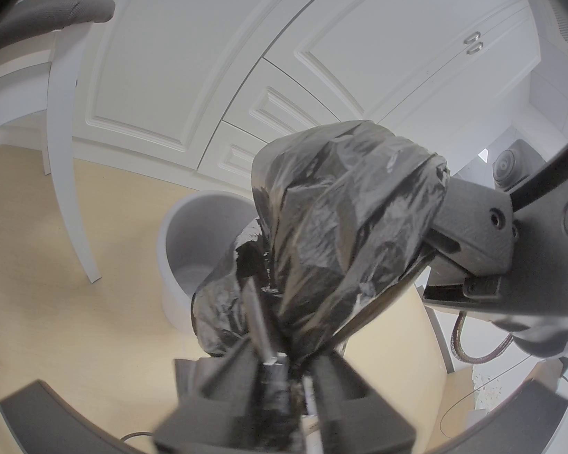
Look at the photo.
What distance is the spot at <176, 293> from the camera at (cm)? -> Roughly 15.7 centimeters
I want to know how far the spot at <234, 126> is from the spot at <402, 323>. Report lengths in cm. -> Roughly 145.1 centimeters
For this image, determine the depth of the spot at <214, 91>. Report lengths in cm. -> Roughly 35.2 centimeters
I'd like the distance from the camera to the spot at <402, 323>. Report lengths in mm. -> Roughly 997 millimeters
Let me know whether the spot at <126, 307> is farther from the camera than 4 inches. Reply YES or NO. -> YES
